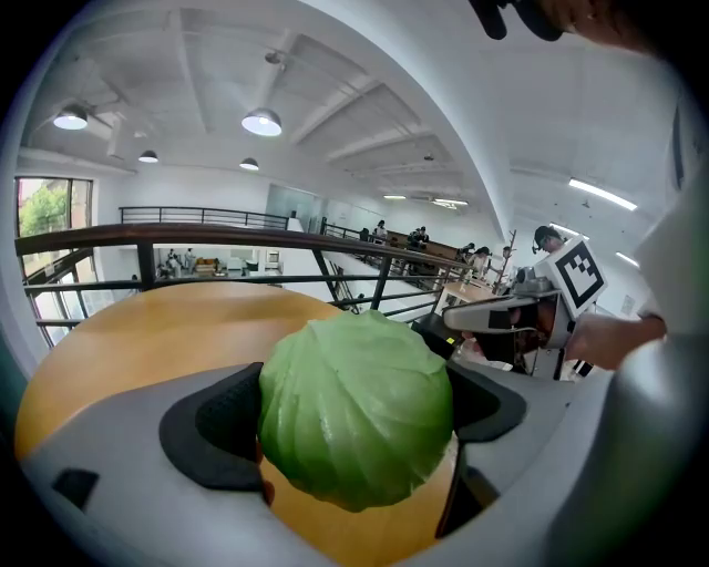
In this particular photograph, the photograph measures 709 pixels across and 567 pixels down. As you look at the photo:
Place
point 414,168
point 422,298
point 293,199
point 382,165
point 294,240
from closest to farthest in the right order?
1. point 294,240
2. point 422,298
3. point 414,168
4. point 382,165
5. point 293,199

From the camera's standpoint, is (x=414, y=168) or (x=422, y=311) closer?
(x=422, y=311)

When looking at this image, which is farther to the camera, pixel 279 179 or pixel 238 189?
pixel 279 179

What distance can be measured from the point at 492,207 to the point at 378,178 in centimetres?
490.2

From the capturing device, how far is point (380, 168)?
5237 millimetres

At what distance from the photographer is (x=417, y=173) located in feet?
15.688

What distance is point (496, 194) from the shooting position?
231.3cm

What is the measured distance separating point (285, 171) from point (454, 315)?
22.623 ft

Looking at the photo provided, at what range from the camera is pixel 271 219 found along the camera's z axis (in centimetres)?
569.7

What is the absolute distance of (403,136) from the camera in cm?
308.2

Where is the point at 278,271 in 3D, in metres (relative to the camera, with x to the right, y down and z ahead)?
(-3.034, -0.383, 6.221)

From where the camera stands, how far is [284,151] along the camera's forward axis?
15.282 feet

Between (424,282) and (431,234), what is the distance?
3171 mm

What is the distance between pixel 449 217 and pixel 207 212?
28.220 ft

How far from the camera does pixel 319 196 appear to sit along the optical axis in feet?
20.413

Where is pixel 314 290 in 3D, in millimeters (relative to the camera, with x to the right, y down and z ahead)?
(-1024, 225, 4026)

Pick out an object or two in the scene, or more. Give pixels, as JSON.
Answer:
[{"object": "cabbage", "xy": [358, 421]}]

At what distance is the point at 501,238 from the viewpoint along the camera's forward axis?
431.1 cm
